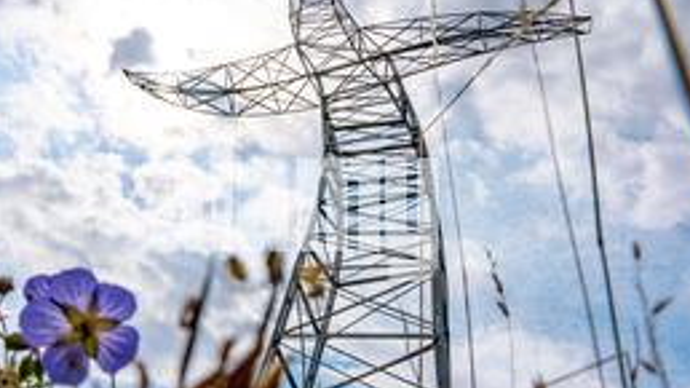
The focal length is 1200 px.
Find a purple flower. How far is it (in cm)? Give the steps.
Position in the image: (78, 325)
Opposite edges: (25, 295), (135, 354)
Apparent span = sqrt((135 - 25)^2 + (354 - 295)^2) = 125 px
True span ≈ 3.6 cm
Depth = focal length * true span / apparent span = 1200 * 3.6 / 125 = 34.6 cm
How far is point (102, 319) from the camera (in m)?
0.345
